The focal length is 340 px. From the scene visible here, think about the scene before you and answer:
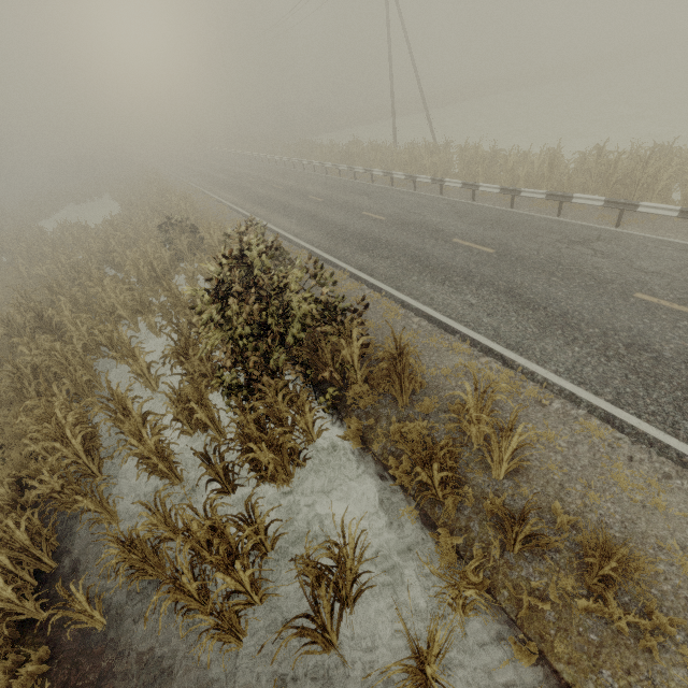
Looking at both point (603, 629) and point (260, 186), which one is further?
point (260, 186)

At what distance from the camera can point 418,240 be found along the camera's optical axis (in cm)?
1309

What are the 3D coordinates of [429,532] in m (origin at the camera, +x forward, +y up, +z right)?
(5.38, -2.95, 1.34)

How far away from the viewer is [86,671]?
4879mm

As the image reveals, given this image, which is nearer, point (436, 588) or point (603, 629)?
point (603, 629)

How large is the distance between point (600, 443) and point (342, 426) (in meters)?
4.72

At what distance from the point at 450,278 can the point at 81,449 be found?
10.2 meters

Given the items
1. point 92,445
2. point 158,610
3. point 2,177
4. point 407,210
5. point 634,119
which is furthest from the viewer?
point 2,177

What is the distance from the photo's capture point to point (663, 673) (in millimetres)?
3758

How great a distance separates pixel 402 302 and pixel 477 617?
7.46m

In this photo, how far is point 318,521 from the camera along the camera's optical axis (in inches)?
241

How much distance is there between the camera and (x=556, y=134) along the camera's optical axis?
25891 mm

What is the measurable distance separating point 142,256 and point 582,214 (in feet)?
57.1

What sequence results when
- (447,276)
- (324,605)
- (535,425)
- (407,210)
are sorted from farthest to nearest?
(407,210), (447,276), (535,425), (324,605)

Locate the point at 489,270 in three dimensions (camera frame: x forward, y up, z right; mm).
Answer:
(10453, 2238, 4426)

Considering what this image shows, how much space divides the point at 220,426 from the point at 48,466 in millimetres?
3091

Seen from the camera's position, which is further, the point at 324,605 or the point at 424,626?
the point at 424,626

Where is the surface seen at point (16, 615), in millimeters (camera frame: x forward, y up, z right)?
(5348, -4220, -5089)

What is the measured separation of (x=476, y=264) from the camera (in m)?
10.8

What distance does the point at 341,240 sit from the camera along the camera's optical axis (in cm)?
1466
